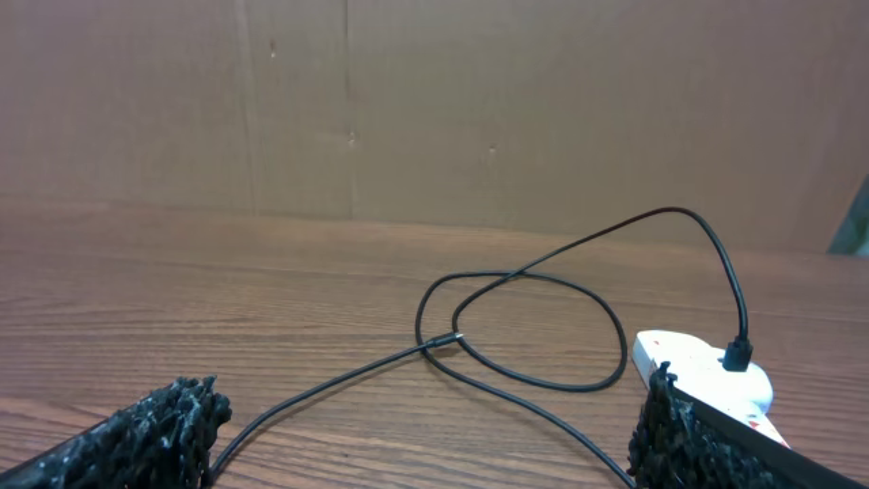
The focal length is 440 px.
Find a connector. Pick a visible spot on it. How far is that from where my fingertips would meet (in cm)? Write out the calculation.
Where the fingertips would meet: pixel (429, 404), depth ≈ 9.5 cm
Connector: pixel (737, 353), depth ≈ 28.4 cm
Forward = object depth − fingertip depth = 28.4 − 9.5 = 18.9 cm
Right of the fingertips ≈ 20.0 cm
Down from the fingertips ≈ 3.7 cm
Straight-line distance = √(forward² + right² + down²) = √(18.9² + 20.0² + 3.7²) = 27.8 cm
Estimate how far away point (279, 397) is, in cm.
33.3
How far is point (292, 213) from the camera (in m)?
0.657
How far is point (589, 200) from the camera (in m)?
0.605
